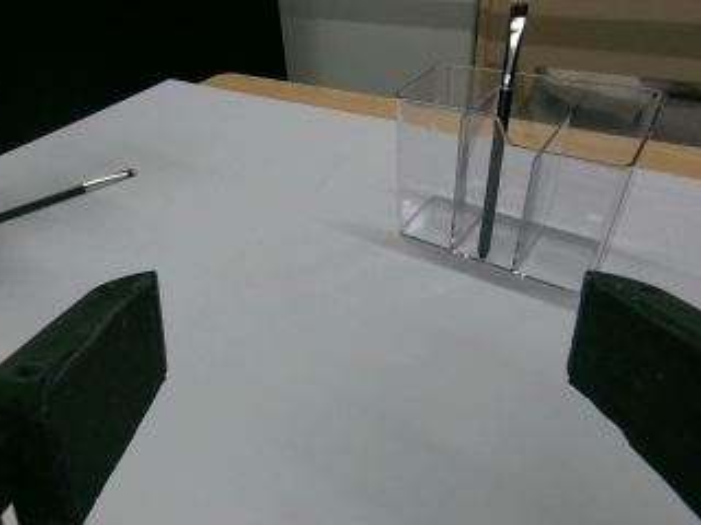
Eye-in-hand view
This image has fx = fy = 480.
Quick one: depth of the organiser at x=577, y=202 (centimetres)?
about 24.4 centimetres

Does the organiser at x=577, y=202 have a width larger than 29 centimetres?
no

